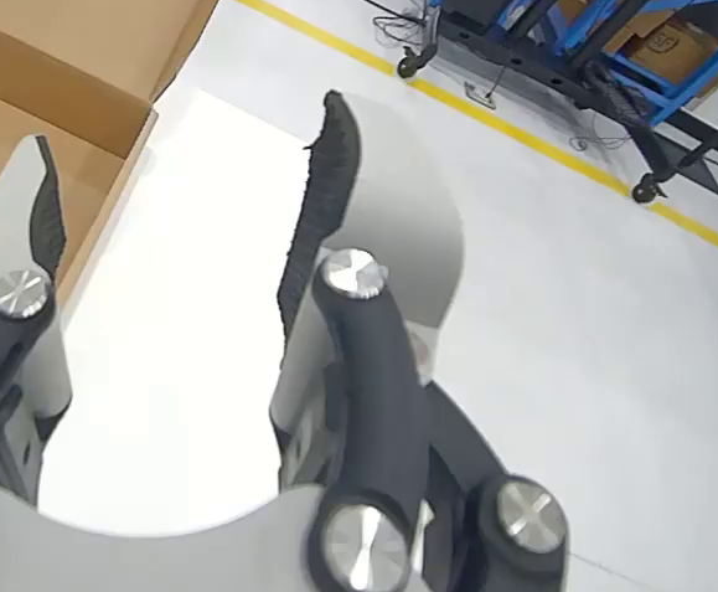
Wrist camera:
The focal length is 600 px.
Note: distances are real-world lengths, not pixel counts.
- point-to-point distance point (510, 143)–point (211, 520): 2.00 meters
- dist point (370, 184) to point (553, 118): 2.58 meters
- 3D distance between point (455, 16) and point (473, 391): 1.43 meters
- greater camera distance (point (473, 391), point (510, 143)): point (510, 143)
